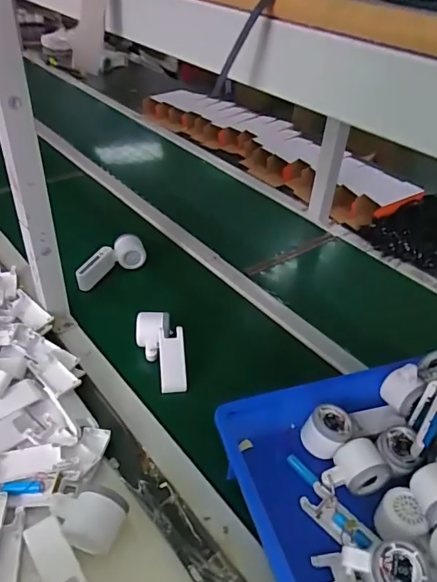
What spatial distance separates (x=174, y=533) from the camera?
0.544m

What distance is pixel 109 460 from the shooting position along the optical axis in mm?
611

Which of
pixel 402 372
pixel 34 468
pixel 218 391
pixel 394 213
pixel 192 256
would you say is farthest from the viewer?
pixel 394 213

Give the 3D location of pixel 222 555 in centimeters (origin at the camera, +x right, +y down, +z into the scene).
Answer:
(0.5, 30.4, 52.8)

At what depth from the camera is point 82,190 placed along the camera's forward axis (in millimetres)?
1284

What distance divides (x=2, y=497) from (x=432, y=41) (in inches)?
23.59

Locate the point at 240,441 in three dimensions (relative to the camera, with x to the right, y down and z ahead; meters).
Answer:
(0.030, 0.206, 0.631)

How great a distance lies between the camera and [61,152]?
135.1cm

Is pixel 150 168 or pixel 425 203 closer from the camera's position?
pixel 425 203

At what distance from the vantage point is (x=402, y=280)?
1001 millimetres

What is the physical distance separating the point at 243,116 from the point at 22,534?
1.411 m

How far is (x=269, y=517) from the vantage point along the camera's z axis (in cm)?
56.4

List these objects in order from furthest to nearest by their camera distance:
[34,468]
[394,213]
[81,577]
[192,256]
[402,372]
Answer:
[394,213] > [192,256] > [402,372] > [34,468] > [81,577]

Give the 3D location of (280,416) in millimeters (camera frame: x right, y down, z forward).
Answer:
(87, 176, 647)

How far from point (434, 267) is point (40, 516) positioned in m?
0.908

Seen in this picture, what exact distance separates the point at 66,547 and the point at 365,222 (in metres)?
0.937

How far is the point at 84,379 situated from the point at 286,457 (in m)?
0.306

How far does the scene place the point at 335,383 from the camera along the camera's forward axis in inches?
26.03

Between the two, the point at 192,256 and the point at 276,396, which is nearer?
the point at 276,396

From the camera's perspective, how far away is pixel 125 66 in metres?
2.096

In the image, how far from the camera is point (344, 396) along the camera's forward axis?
0.668 m

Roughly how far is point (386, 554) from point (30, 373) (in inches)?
20.54
